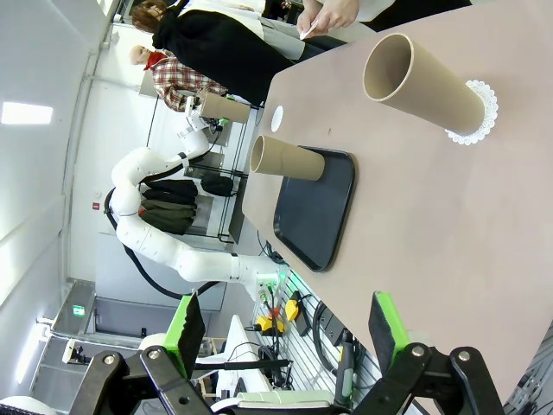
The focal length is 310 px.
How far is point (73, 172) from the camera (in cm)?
380.7
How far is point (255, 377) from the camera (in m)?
1.123
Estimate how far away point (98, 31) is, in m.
3.220
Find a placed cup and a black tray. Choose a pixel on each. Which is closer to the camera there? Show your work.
Placed cup: pixel (277, 157), depth ≈ 66.0 cm
Black tray: pixel (312, 207), depth ≈ 74.5 cm
Compare the depths: 66.0 < 74.5
Closer to the camera: placed cup
